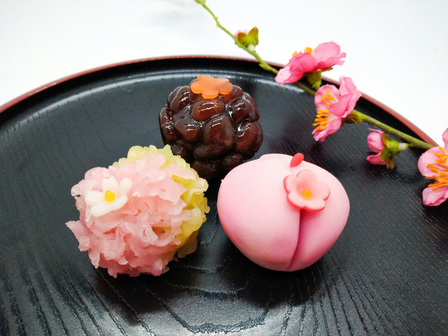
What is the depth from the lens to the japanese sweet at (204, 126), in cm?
15.5
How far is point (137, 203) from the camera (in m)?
0.124
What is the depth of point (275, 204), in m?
0.124
